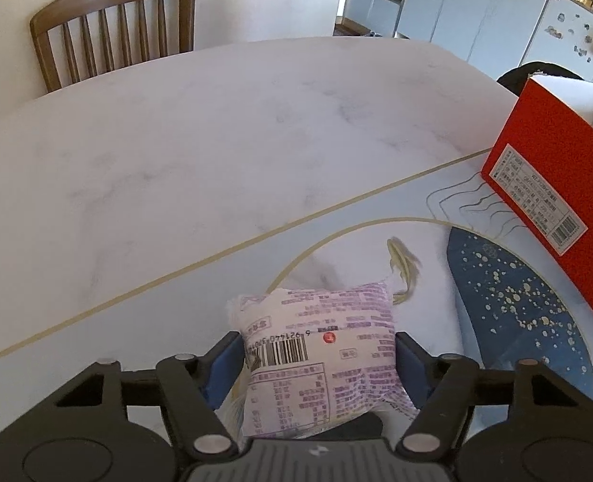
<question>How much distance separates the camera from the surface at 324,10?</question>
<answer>Somewhere near 42.5 inches.</answer>
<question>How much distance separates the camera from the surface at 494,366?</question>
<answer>Somewhere near 7.1 inches.</answer>
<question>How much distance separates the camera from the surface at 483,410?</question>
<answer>Somewhere near 6.3 inches.</answer>
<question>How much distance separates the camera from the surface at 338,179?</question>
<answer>Somewhere near 10.4 inches.</answer>
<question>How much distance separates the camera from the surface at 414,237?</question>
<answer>Somewhere near 9.4 inches.</answer>
